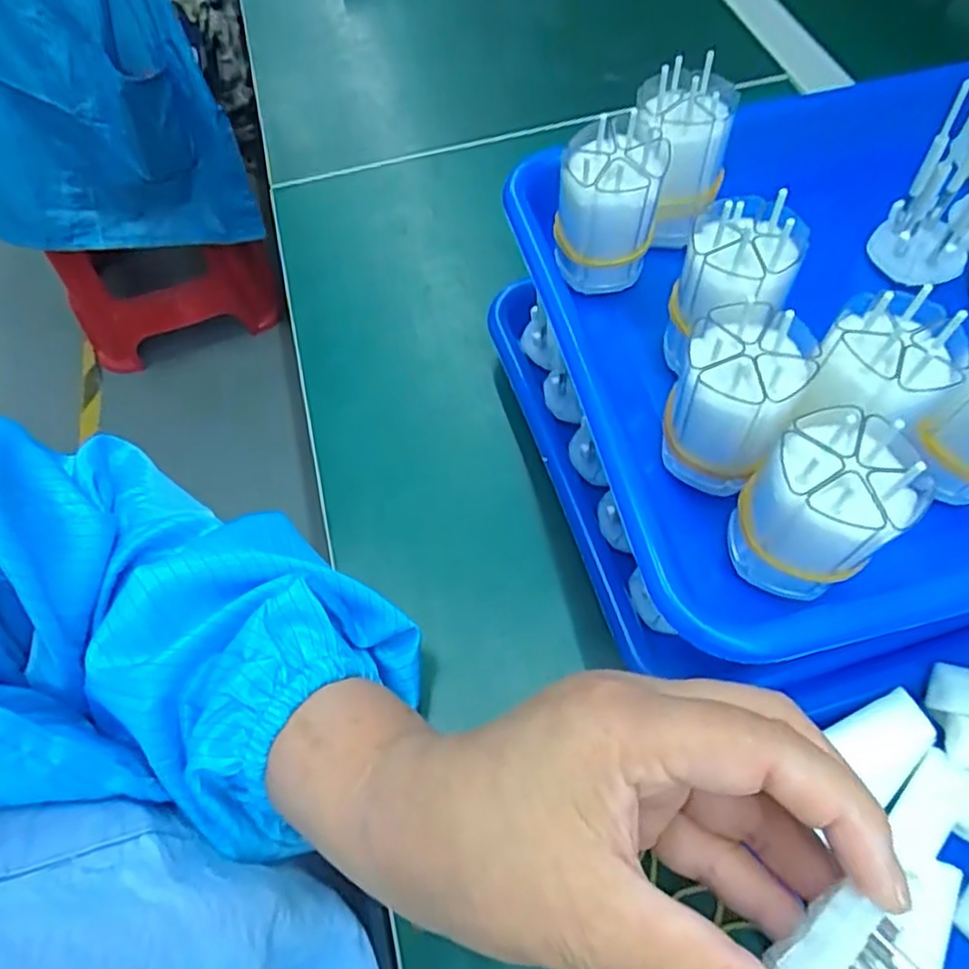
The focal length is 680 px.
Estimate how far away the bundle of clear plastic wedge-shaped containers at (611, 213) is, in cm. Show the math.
Endpoints: (634, 108), (594, 295)
Actual span ≈ 7.9 cm
Span in pixels = √((634 − 594)² + (295 − 108)²) = 191 px
Depth = focal length × actual span ÷ span in pixels = 680 × 7.9 ÷ 191 = 28.1 cm
